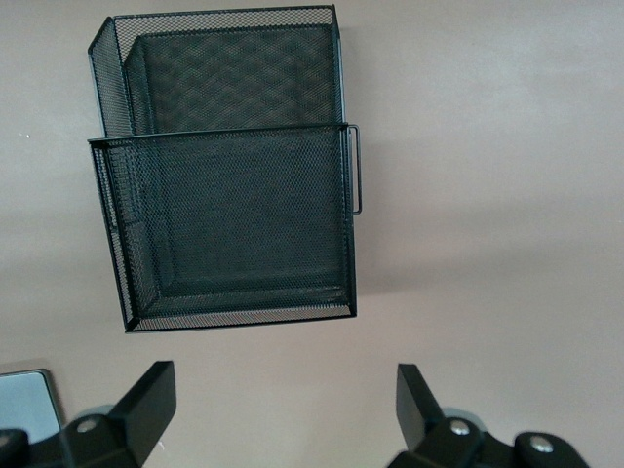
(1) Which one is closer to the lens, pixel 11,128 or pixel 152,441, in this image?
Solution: pixel 152,441
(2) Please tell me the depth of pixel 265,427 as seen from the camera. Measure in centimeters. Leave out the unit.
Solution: 60.0
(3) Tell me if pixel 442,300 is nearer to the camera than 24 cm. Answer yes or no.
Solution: no
